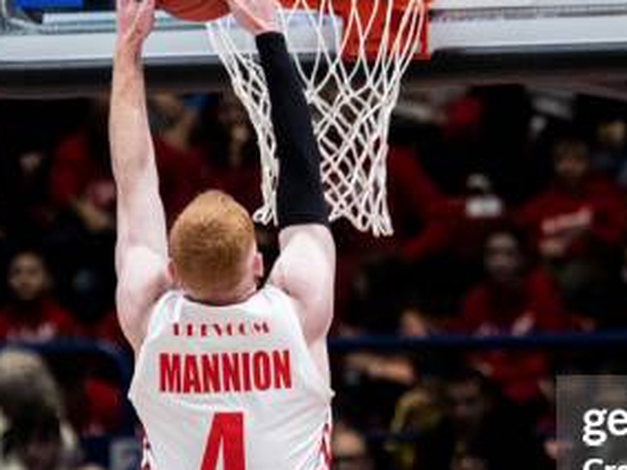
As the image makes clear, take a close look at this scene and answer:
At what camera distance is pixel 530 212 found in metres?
12.7

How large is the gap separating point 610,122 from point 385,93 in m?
6.45

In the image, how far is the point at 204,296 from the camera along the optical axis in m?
6.07

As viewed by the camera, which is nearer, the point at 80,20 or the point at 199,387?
the point at 199,387

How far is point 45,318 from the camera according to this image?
487 inches

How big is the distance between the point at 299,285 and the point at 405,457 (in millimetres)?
5930

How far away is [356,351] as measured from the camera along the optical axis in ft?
39.3

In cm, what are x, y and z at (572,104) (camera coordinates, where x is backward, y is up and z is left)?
(-1367, 64, -128)

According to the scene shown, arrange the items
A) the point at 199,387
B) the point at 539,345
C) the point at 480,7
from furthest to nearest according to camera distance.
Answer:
the point at 539,345 > the point at 480,7 > the point at 199,387

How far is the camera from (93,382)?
12231mm

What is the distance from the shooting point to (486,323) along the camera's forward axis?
1216 cm

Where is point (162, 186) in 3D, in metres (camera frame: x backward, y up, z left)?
(-12.76, 0.22, 0.69)

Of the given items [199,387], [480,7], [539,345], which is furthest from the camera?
[539,345]

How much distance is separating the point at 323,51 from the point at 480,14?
42 centimetres

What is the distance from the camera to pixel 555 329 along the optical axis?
12.0 meters

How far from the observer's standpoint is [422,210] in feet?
41.8

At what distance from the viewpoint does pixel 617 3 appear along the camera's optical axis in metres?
7.12

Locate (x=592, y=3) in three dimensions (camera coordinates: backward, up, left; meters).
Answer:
(-7.14, 0.60, -0.72)

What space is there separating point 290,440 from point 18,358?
5.15m

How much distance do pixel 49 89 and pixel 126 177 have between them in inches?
47.0

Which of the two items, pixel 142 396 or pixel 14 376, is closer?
pixel 142 396

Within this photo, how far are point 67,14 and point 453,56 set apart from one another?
111cm

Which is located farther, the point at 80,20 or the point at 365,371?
the point at 365,371
